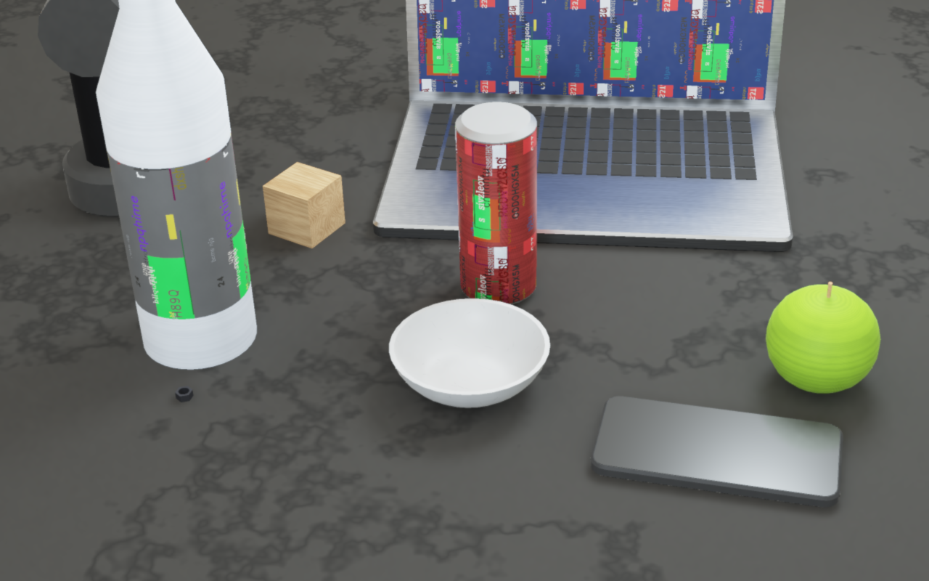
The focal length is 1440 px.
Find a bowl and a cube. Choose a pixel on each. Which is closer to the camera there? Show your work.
Bowl: at (469, 351), depth ~ 94.3 cm
Cube: at (304, 205), depth ~ 104.0 cm
Compare the depths: 94.3 < 104.0
Answer: bowl
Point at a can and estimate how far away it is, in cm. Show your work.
Location: (497, 201)
Edges: (496, 102), (496, 301)
Size in the image = 301 - 102 = 199 px
Physical size ~ 13.5 cm
Distance from the camera = focal length * physical size / size in the image = 1440 * 13.5 / 199 = 97.7 cm
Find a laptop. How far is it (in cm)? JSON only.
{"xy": [607, 116], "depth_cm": 119.0}
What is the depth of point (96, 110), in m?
1.068
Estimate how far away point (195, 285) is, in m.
0.907
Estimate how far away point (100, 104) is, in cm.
85.4
